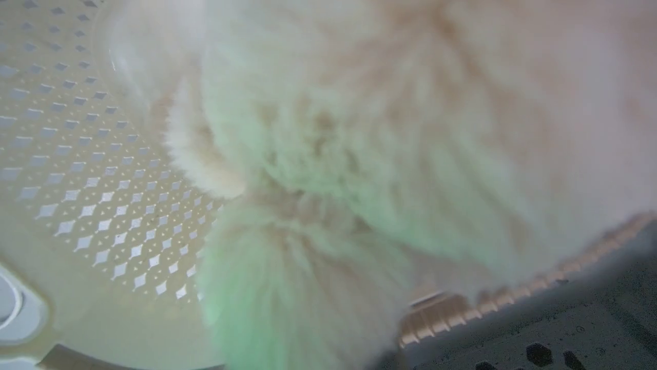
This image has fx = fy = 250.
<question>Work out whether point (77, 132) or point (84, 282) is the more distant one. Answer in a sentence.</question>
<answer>Of point (77, 132) and point (84, 282), the camera is farther from point (77, 132).</answer>
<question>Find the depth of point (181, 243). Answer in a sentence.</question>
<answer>In camera coordinates, point (181, 243) has a depth of 17.7 centimeters.</answer>
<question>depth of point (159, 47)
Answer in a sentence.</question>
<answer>In this image, the depth of point (159, 47) is roughly 18.7 centimeters.</answer>
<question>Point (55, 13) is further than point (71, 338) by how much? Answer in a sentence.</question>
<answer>The distance from the camera to point (55, 13) minus the distance to point (71, 338) comes out to 3.1 centimeters.</answer>
